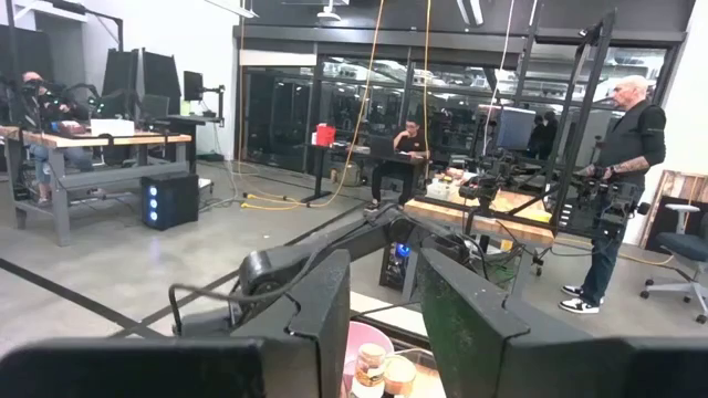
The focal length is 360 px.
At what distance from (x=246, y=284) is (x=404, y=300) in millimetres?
1972

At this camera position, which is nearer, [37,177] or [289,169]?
[37,177]

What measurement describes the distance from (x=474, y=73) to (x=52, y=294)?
4945 millimetres

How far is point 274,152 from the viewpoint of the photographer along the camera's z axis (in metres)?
6.024

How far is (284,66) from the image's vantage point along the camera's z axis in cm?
560.7

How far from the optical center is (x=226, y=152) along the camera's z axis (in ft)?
19.480

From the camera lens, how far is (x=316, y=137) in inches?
197.17

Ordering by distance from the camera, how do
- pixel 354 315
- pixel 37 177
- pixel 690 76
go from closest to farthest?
1. pixel 354 315
2. pixel 37 177
3. pixel 690 76

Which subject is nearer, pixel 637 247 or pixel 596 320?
pixel 596 320

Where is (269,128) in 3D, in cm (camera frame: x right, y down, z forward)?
(-144.5, -122.8, 595.0)

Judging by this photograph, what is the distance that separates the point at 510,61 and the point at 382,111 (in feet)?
5.952

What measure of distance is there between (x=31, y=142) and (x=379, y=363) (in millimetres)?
3609

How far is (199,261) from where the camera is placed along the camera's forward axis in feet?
9.967

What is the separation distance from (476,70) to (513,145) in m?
2.015

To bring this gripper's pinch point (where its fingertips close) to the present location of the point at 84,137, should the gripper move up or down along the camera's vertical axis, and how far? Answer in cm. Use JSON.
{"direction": "up", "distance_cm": 56.4}

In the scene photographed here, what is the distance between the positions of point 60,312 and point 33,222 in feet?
5.988

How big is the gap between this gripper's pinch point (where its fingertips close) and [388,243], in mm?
406

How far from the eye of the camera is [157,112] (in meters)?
3.935

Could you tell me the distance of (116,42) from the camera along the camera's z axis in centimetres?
417.2

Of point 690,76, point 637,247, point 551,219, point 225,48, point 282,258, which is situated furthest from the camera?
point 225,48

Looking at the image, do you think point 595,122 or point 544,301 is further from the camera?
point 595,122

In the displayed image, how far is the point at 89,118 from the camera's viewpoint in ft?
10.358

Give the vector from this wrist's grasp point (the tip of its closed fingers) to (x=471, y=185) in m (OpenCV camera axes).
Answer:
(0.627, -0.115, 1.865)

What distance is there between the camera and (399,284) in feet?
9.099

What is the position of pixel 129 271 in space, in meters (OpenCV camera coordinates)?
(-1.740, 0.529, 2.729)

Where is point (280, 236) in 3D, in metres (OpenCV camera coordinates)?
(-0.800, 0.352, 3.781)

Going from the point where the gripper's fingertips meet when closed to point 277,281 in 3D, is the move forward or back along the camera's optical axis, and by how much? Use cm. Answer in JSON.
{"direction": "forward", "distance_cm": 34.1}
